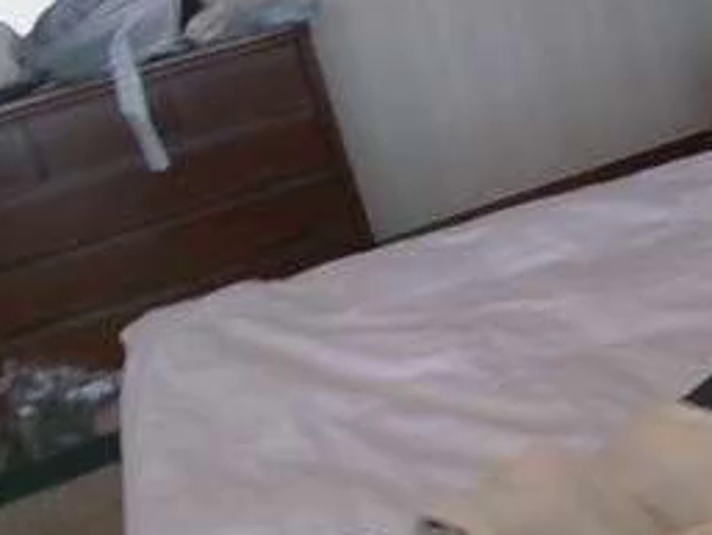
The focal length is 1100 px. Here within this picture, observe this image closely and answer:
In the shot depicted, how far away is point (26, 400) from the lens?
9.999 ft

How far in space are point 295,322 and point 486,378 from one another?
15.97 inches

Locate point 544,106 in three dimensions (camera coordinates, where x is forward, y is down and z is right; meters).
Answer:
(3.766, -0.561, 0.657)

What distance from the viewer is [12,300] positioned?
308.9 centimetres

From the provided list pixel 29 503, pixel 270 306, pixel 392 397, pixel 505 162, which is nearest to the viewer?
pixel 392 397

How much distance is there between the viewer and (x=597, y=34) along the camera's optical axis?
3.739 meters

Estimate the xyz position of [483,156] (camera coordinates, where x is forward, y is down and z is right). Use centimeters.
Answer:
(377.1, -38.3, 44.4)

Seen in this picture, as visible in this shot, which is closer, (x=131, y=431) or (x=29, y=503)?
(x=131, y=431)

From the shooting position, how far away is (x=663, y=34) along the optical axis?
3.783 meters

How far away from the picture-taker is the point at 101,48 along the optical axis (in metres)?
3.033

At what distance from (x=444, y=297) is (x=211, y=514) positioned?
49.5 centimetres

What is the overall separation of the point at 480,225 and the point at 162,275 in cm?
162.7

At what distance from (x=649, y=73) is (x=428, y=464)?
10.112ft

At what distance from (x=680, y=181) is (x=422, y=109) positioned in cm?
207.9

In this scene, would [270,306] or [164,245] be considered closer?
[270,306]

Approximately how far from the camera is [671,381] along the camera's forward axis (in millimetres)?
1022

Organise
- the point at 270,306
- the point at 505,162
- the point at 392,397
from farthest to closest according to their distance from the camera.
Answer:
1. the point at 505,162
2. the point at 270,306
3. the point at 392,397

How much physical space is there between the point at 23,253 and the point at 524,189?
164.3 centimetres

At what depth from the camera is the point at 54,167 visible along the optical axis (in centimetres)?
303.1

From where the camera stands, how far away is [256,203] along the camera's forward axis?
3.154m

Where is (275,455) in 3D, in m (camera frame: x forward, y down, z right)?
(1.133, 0.189, -0.076)

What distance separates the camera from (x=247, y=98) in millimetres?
3081
